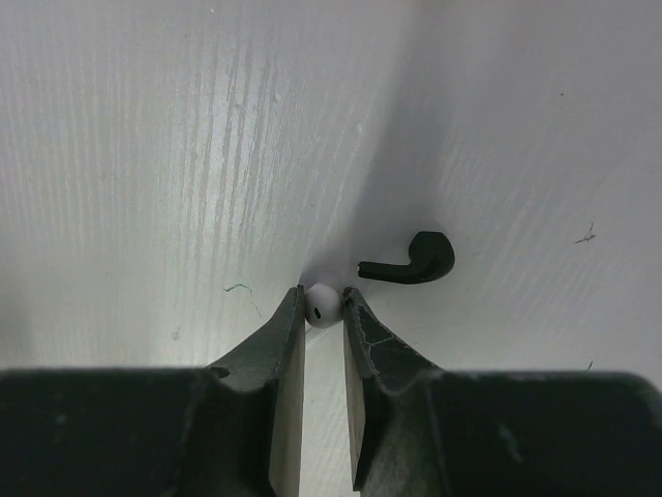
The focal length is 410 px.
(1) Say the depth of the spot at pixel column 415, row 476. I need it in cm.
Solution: approximately 4.0 cm
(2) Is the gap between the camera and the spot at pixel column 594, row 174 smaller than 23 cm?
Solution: yes
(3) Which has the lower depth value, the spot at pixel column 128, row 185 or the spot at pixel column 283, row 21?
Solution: the spot at pixel column 283, row 21
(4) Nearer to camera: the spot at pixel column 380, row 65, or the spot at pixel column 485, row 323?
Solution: the spot at pixel column 380, row 65
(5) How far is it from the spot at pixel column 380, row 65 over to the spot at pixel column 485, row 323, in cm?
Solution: approximately 9.7 cm
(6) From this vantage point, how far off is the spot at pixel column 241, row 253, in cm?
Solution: approximately 14.8 cm
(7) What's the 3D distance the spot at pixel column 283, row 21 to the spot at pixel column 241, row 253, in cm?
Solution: approximately 7.7 cm
